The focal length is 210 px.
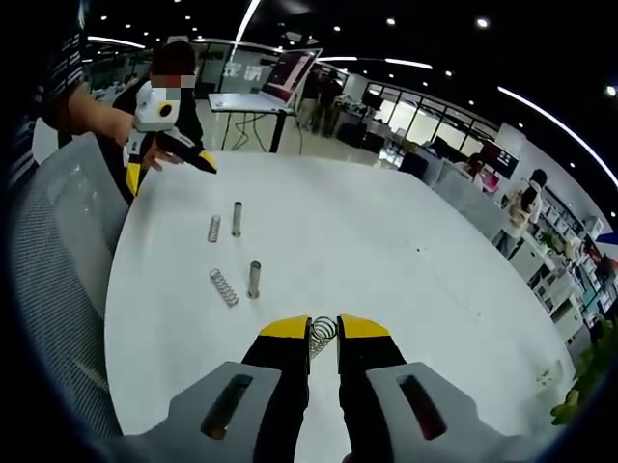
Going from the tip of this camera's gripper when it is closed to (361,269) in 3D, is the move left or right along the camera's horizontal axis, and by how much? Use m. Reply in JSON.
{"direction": "right", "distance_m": 0.071}

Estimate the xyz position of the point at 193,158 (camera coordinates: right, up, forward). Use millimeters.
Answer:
(-211, 120, 288)

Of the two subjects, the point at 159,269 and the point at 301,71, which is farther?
the point at 301,71

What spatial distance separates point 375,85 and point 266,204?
6391 millimetres

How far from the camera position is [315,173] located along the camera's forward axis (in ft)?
2.007

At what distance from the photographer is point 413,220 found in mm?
568

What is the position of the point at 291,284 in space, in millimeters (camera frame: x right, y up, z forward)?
(-36, -75, 270)

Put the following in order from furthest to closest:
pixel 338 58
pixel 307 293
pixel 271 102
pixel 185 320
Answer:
1. pixel 338 58
2. pixel 271 102
3. pixel 307 293
4. pixel 185 320

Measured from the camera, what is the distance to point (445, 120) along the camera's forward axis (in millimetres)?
3812

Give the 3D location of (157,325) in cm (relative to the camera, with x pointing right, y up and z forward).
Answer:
(-17.8, -10.8, 15.7)

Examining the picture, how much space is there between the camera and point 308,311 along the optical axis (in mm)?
245

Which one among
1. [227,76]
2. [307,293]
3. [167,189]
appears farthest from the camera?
[227,76]

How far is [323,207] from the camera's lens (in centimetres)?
45.9

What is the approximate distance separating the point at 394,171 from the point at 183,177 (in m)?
0.942

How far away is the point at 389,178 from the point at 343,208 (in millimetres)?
466

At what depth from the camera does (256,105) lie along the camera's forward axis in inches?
22.30

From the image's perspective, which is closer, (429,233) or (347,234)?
(347,234)

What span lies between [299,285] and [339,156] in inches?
140.94

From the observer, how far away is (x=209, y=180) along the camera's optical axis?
0.409 m

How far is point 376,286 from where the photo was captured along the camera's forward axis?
31.2 centimetres

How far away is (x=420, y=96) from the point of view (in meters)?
4.109

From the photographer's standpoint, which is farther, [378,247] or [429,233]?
[429,233]

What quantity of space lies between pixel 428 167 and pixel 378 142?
4.775ft

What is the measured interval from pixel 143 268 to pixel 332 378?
27.6cm

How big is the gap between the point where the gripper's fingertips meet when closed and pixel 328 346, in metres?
0.115

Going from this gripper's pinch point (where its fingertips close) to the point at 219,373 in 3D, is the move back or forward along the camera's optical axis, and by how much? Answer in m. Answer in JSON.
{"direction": "back", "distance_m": 0.077}

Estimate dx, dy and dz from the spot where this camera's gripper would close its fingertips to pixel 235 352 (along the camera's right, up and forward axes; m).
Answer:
(-0.090, -0.068, 0.048)
